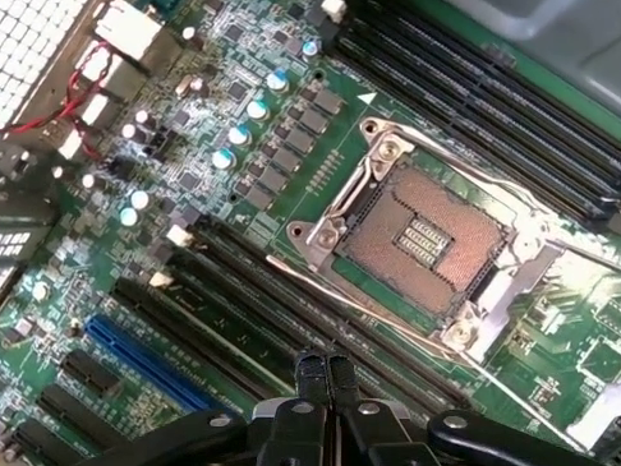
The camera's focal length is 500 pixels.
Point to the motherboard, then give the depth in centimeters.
(262,133), 22.4 cm
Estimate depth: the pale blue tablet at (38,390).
I can't tell, because I don't see any pale blue tablet.
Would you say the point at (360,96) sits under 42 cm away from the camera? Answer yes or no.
Yes.
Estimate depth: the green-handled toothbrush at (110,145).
This photo doesn't show any green-handled toothbrush.
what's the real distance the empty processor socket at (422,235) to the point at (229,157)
Approximately 9.0 cm.
